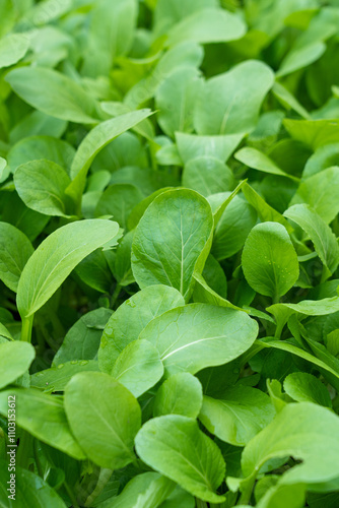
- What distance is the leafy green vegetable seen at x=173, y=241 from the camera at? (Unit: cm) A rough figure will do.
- ~64 cm
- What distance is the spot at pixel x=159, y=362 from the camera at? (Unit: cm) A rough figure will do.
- ~57 cm
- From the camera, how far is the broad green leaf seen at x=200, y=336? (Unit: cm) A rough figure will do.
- ~59 cm
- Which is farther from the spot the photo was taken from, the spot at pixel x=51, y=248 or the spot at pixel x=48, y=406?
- the spot at pixel x=51, y=248
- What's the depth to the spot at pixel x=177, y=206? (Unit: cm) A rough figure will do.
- ~64 cm
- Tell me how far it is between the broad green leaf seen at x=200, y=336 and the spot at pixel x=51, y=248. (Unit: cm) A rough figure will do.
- ~14 cm
